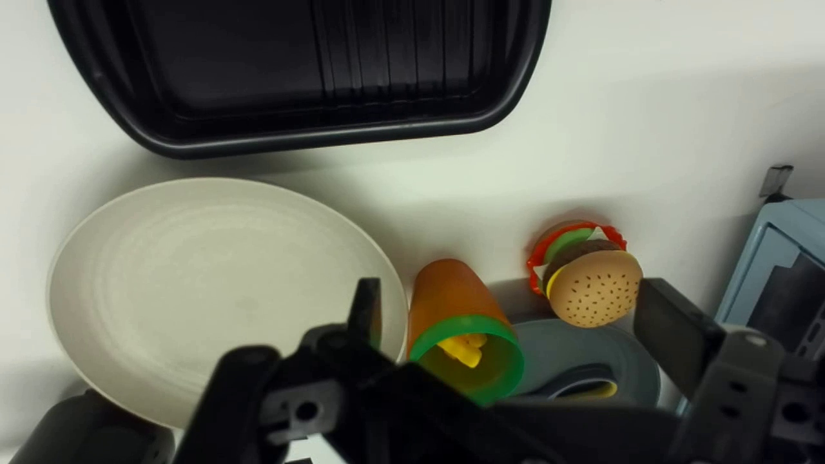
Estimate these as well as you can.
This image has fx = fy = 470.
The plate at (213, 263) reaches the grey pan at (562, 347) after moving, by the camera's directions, 285 mm to the right, 82 mm down and 82 mm forward.
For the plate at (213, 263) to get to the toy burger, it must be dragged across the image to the right.
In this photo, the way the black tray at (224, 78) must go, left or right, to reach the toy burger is right.
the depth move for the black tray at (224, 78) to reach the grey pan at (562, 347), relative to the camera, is farther
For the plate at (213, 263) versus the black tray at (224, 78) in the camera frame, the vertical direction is down.
